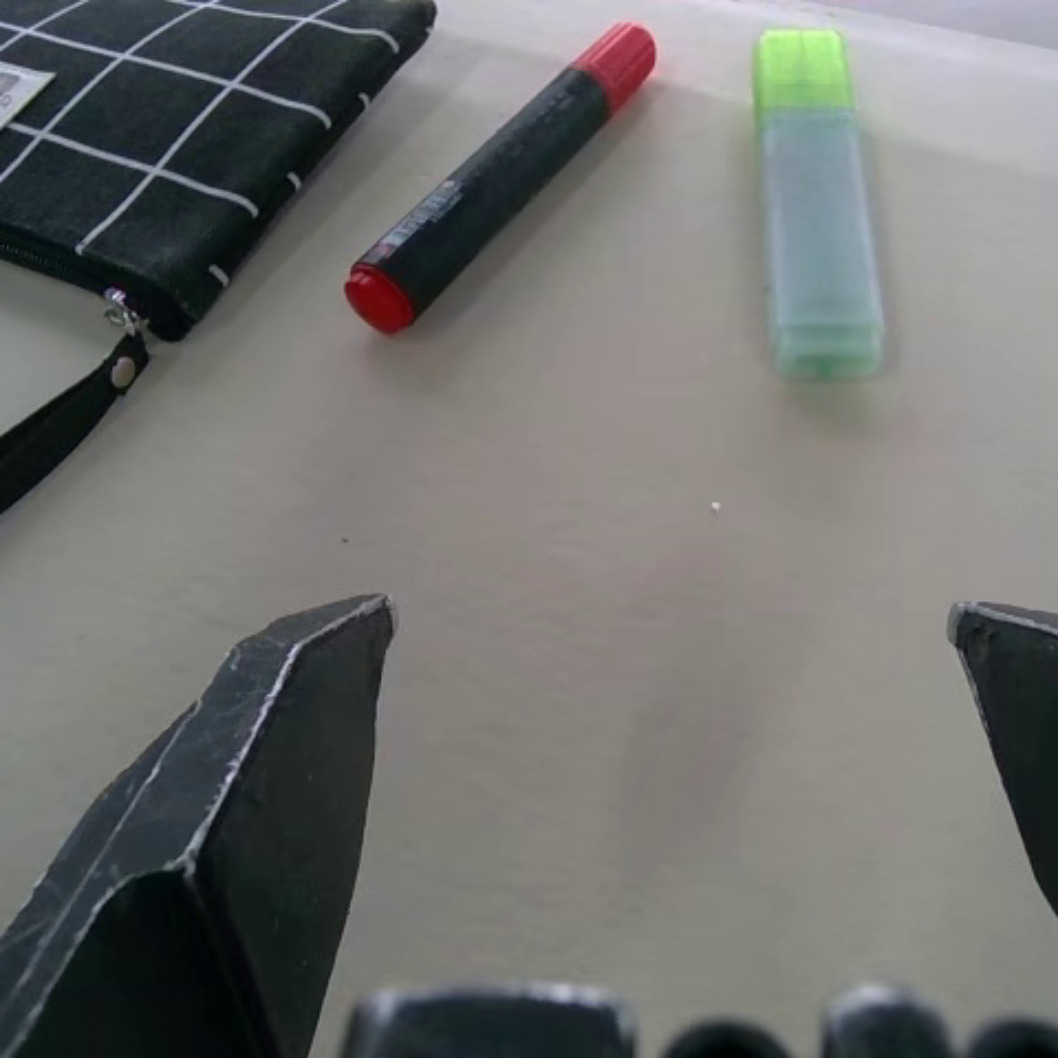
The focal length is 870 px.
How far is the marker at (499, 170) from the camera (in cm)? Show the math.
True size ≈ 1.9 cm
Edge pixels: (479, 150), (531, 201)
Size in pixels = √((531 − 479)² + (201 − 150)²) = 73 px
Depth = focal length × true size / size in pixels = 870 × 1.9 / 73 = 22.6 cm
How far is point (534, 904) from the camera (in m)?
0.145
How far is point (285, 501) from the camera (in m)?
0.190
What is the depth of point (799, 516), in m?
0.185
